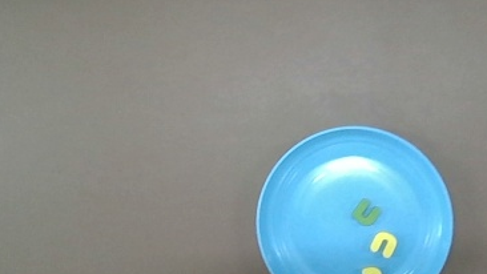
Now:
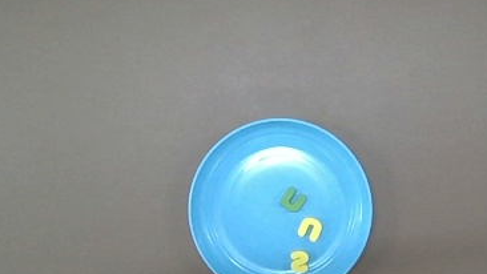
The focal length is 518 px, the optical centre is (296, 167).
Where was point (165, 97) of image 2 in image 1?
[234, 103]
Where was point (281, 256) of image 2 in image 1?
[352, 271]
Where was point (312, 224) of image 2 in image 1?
[386, 239]
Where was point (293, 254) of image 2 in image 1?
[365, 270]
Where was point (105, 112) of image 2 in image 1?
[173, 117]
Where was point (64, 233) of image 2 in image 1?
[128, 240]
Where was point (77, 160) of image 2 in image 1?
[143, 166]
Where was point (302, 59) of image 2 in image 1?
[379, 63]
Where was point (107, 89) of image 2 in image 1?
[174, 94]
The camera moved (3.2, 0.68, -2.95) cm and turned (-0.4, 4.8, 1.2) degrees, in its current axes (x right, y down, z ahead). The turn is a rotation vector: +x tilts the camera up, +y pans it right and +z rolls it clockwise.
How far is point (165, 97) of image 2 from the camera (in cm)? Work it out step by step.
In image 1: (234, 103)
Lens distortion: small
Without the rotation = (234, 103) rotated by (0.4, -4.8, -1.2) degrees = (188, 100)
Shift in x = 188 - 165 = 23 px
Pixels from centre = 188 - 296 = -108 px
Depth = (focal length * move right - pixels from centre * move ahead) / shift = (518 * 3.2 - (-108) * (-2.95)) / 23 = (1657.6 - 318.6) / 23 = 1339 / 23 = 58.2 cm
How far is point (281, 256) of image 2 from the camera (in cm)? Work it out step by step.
In image 1: (352, 271)
Lens distortion: small
Without the rotation = (352, 271) rotated by (0.4, -4.8, -1.2) degrees = (310, 266)
Shift in x = 310 - 281 = 29 px
Pixels from centre = 310 - 296 = 14 px
Depth = (focal length * move right - pixels from centre * move ahead) / shift = (518 * 3.2 - 14 * (-2.95)) / 29 = (1657.6 - (-41.3)) / 29 = 1698.9 / 29 = 58.6 cm
